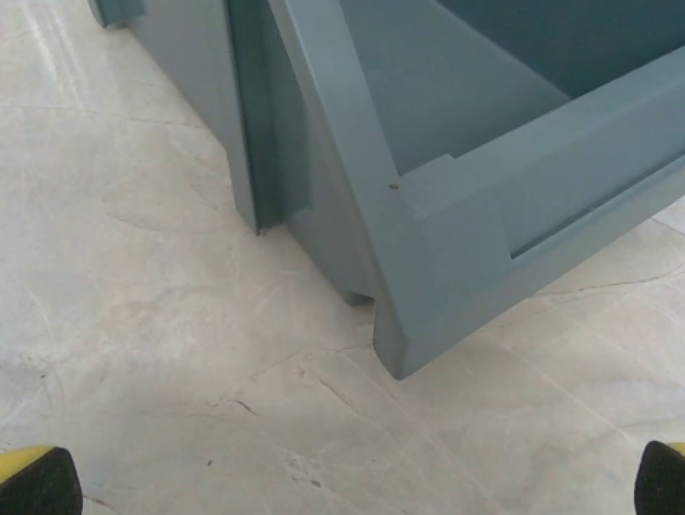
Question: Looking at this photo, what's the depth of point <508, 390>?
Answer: 15.6 cm

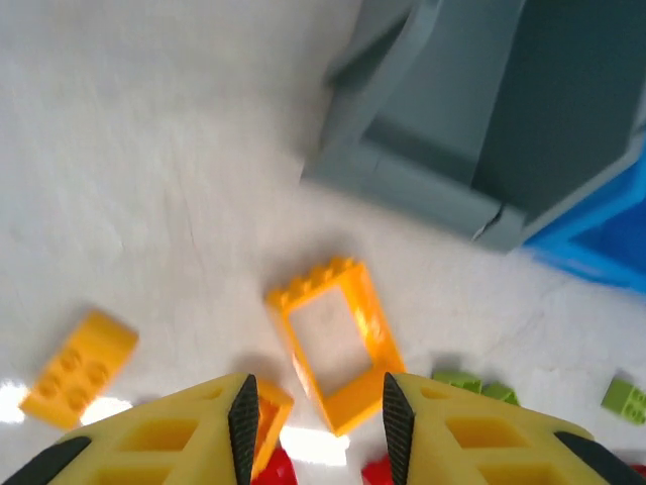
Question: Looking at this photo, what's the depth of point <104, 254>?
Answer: 22.8 cm

